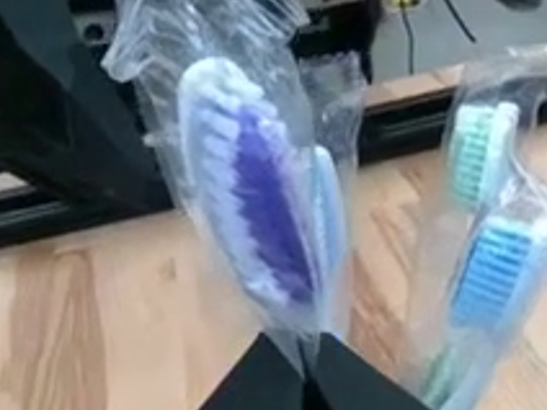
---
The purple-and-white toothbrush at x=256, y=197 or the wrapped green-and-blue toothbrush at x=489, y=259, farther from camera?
wrapped green-and-blue toothbrush
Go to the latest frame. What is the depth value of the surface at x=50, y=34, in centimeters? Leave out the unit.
21.9
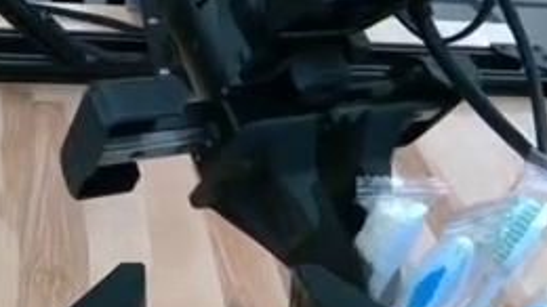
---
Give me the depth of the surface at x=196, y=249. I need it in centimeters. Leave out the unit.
48.2
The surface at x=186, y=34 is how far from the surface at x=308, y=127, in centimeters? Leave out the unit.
6.8
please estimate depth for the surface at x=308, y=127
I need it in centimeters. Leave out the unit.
25.4
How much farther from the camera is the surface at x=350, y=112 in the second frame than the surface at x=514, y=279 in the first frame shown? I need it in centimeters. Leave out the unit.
9.3
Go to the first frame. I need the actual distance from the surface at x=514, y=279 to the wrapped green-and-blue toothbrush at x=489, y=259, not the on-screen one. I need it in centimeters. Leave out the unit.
0.7
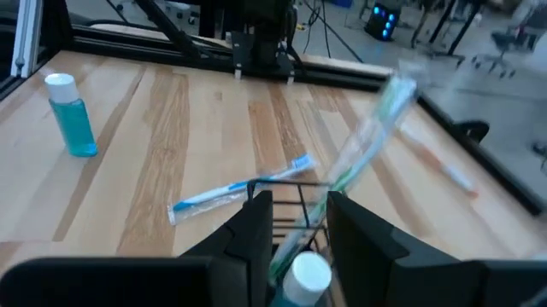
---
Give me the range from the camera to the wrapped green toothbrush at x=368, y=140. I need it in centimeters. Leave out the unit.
18.3
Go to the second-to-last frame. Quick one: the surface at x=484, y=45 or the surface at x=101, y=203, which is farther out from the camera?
surface at x=484, y=45
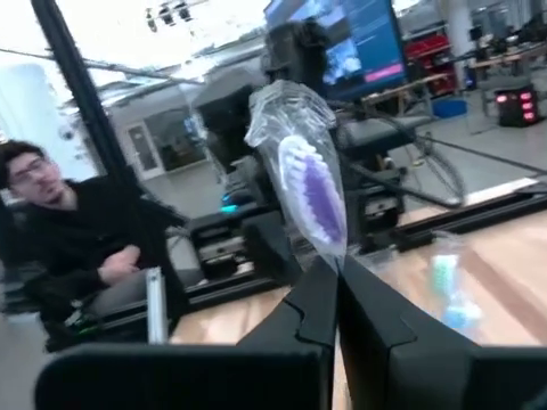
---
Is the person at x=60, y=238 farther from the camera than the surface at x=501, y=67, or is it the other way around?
surface at x=501, y=67
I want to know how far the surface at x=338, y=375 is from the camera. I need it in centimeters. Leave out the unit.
43.3
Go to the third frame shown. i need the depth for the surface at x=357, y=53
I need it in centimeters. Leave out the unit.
373.3
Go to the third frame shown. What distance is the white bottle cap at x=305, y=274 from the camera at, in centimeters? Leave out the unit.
14.9
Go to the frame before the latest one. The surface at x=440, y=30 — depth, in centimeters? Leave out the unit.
475.4
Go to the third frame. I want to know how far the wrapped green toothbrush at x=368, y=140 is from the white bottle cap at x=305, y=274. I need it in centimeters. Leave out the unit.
9.3
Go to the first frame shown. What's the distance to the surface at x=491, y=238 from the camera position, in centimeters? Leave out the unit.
18.4
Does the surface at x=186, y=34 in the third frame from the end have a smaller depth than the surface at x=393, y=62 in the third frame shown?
Yes
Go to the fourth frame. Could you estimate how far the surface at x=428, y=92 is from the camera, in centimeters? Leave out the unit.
546.0
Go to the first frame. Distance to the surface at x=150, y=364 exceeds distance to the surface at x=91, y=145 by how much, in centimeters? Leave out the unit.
25.3
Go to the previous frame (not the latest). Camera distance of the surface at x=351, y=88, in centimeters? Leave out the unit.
61.5
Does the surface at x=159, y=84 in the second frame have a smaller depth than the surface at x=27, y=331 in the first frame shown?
Yes
